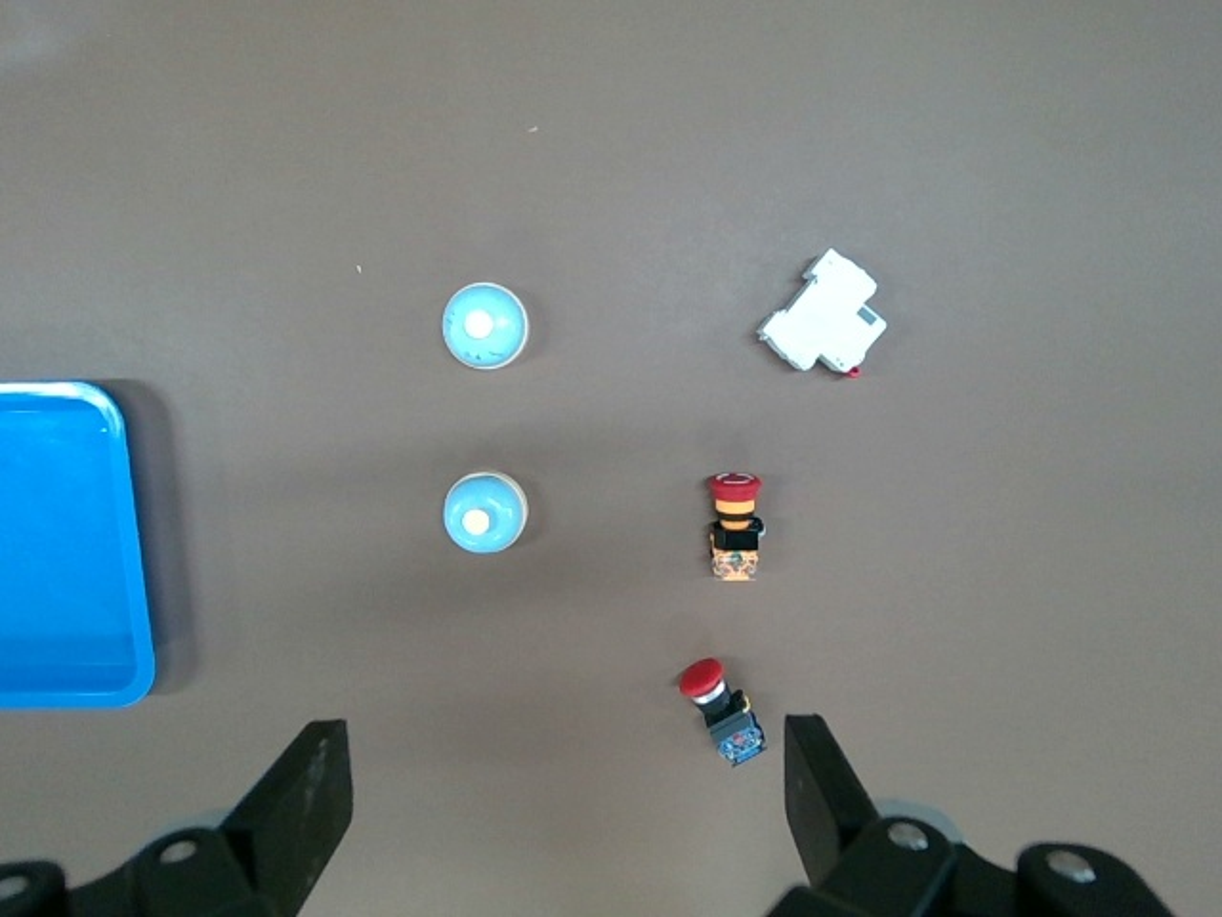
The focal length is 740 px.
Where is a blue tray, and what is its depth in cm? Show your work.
Position in the image: (73, 606)
Opposite edges: (77, 383), (77, 705)
Apparent size = 705 − 383 = 322 px
Physical size ≈ 26.2 cm
Depth = focal length × physical size ÷ apparent size = 740 × 26.2 ÷ 322 = 60.2 cm
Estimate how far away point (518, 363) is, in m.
0.565
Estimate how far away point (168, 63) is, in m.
0.543
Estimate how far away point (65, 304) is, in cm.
57.4
